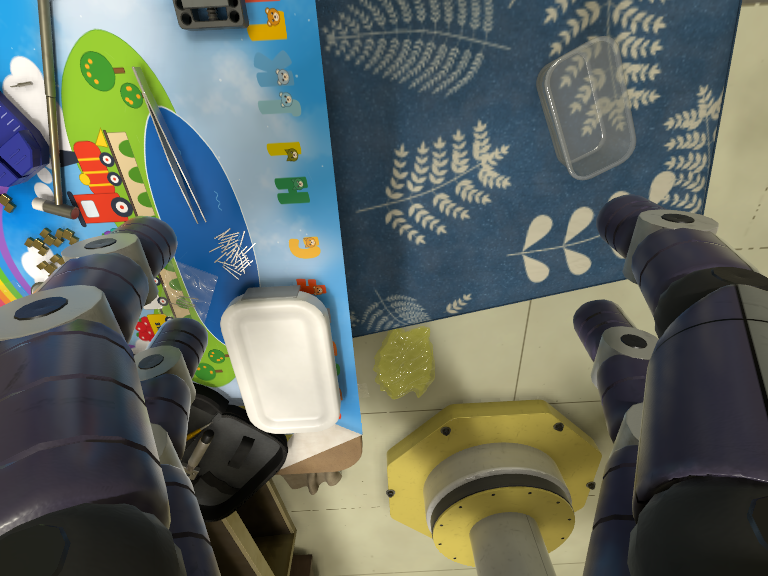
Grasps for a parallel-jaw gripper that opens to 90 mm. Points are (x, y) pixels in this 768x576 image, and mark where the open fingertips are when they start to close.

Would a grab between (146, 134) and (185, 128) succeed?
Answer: Yes

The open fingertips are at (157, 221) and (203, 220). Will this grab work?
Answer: No

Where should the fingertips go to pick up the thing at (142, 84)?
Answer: [[154, 153], [192, 146]]

